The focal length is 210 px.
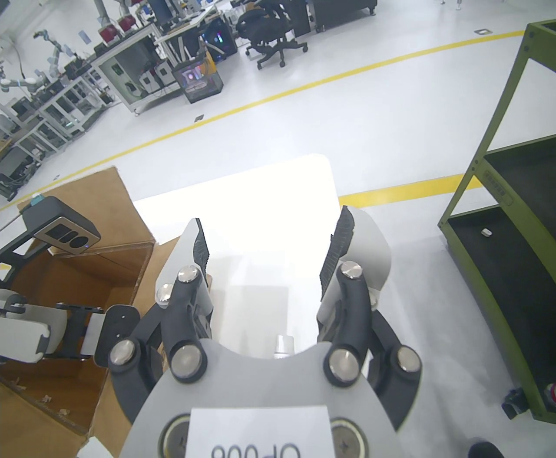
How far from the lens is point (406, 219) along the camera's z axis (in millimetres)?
967

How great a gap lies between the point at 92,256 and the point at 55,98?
5079 millimetres

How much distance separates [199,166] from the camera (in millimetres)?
1797

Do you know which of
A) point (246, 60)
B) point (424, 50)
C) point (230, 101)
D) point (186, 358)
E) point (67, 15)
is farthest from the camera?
point (67, 15)

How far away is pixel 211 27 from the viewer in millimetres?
2870

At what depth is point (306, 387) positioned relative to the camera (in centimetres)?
5.6

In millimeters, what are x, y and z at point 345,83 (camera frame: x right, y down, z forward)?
(643, -1208, 1769)

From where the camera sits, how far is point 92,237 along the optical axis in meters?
0.228

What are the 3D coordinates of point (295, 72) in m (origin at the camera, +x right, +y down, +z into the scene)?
(0.242, -1.604, 2.189)

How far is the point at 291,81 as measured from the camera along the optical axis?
210.3 cm

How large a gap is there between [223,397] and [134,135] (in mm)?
3424

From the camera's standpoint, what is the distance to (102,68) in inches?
104.05

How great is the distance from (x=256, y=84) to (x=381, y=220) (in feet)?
7.031

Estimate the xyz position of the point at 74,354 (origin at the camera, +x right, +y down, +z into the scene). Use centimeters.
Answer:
(-19.7, 13.3, 19.1)

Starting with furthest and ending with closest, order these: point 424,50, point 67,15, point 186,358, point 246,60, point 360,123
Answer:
point 67,15, point 246,60, point 424,50, point 360,123, point 186,358

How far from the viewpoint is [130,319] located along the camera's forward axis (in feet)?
0.716

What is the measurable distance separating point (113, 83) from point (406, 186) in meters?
3.865

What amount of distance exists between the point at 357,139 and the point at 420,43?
1437 millimetres

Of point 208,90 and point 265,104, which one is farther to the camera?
point 208,90

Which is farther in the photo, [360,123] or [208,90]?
[208,90]

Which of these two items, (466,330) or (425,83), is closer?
(466,330)

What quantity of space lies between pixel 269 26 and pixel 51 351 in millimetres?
3126

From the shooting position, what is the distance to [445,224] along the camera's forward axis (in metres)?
0.782
